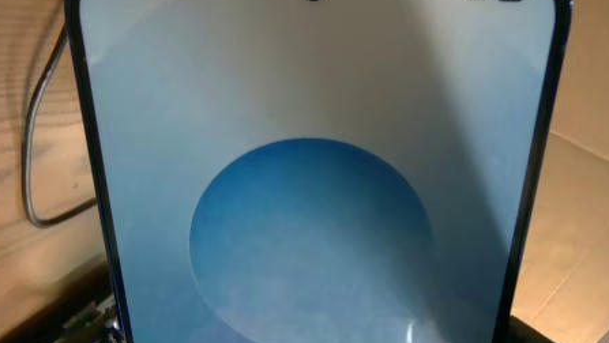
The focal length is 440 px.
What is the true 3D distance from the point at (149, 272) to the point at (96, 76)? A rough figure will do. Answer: 36 mm
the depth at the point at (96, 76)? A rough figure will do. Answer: 72 mm
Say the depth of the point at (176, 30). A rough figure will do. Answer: 69 mm
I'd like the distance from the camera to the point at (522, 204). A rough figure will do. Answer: 75 mm
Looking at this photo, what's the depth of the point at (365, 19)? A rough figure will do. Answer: 68 mm
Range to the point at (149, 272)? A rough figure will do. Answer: 83 mm
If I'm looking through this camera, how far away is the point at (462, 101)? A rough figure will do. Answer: 70 mm
